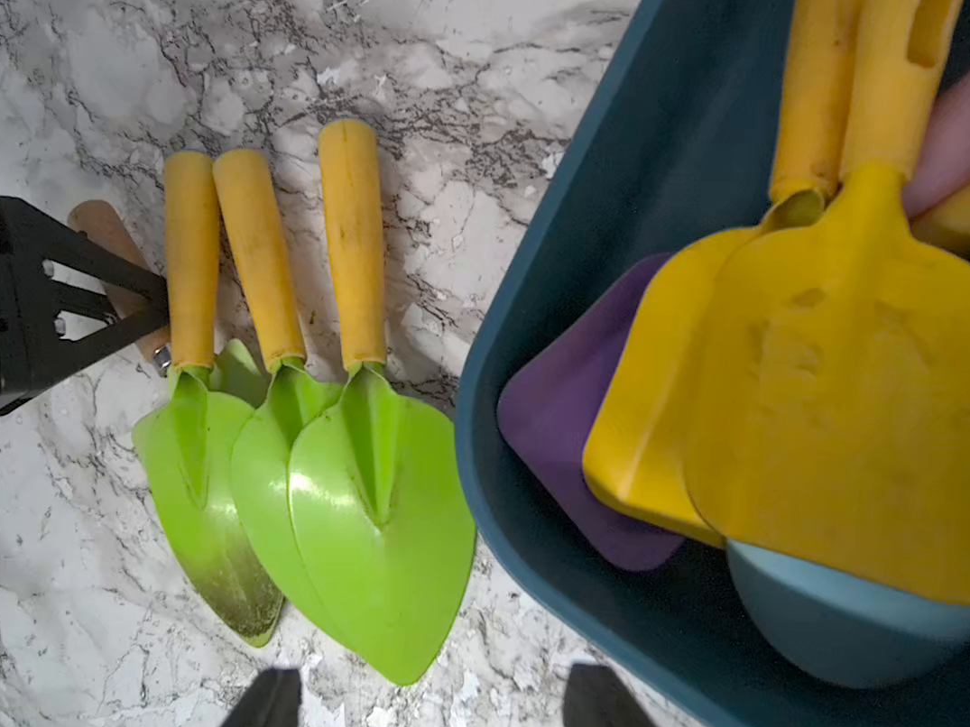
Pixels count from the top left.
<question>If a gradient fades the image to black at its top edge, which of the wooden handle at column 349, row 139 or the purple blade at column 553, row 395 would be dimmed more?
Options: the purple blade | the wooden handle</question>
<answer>the wooden handle</answer>
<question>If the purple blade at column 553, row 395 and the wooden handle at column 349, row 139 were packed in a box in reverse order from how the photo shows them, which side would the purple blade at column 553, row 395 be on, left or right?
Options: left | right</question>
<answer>left</answer>
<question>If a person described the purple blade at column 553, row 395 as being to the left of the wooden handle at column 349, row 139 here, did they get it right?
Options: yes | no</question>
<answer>no</answer>
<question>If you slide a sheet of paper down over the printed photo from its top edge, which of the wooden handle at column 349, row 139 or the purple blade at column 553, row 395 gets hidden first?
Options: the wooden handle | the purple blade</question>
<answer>the wooden handle</answer>
